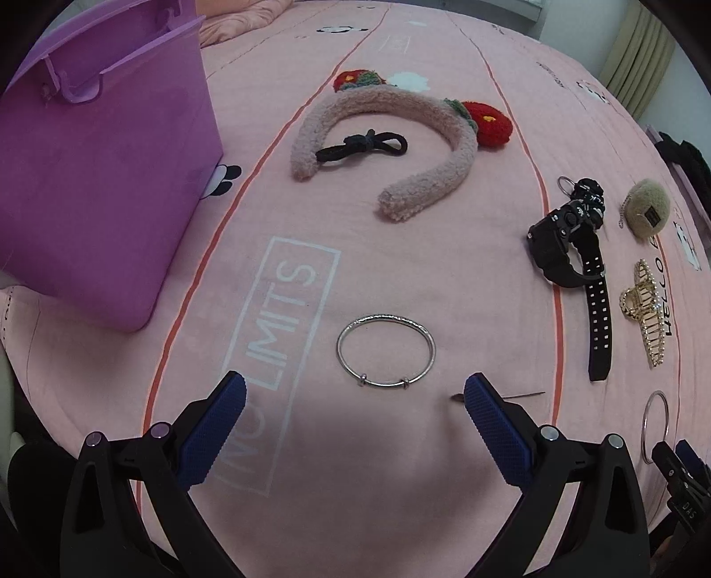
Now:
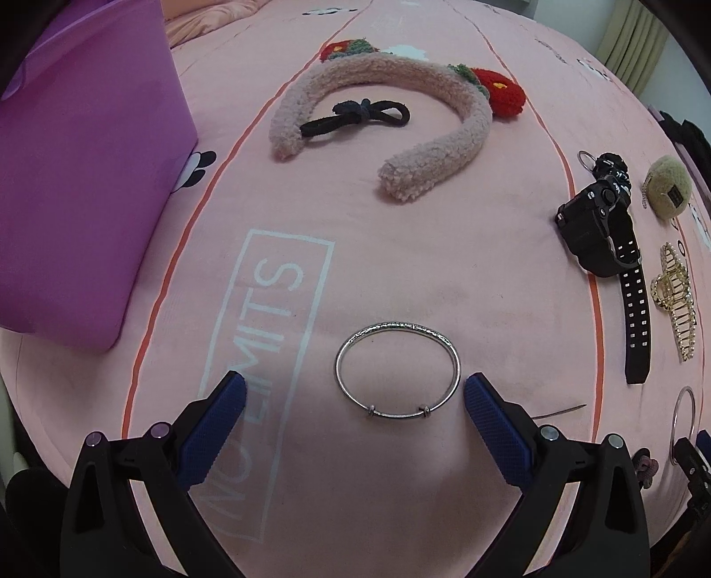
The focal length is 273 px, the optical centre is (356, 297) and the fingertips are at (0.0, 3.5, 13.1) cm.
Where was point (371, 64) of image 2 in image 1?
[377, 95]
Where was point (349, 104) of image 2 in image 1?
[356, 137]
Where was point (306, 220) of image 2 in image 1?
[319, 232]
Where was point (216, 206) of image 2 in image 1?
[242, 216]
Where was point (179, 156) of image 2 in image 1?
[206, 167]
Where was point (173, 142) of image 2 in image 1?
[203, 155]
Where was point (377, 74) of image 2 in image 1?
[382, 104]
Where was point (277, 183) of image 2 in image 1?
[295, 201]
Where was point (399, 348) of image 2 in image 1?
[388, 334]
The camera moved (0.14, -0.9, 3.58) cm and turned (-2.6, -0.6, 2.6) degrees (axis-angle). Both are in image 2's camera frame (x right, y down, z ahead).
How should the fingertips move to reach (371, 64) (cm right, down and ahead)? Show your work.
Same point in image 1: (377, 95)
Lens distortion: too large to triangulate
Estimated depth ~ 17.0 cm
Right of the camera ~ 1.3 cm
Down from the camera ~ -20.0 cm
Offset = (right, down, depth) - fingertips = (1.3, -20.0, 17.0) - (0.0, 3.5, 13.1) = (1.3, -23.5, 3.9) cm
Between the fingers? no
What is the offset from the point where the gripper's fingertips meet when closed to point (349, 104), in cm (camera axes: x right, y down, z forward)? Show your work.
Same point in image 1: (356, 137)
Lens distortion: too large to triangulate
Estimated depth ~ 13.7 cm
Right of the camera ~ -0.4 cm
Down from the camera ~ -11.8 cm
Offset = (right, down, depth) - fingertips = (-0.4, -11.8, 13.7) - (0.0, 3.5, 13.1) = (-0.4, -15.3, 0.6) cm
Between the fingers? no
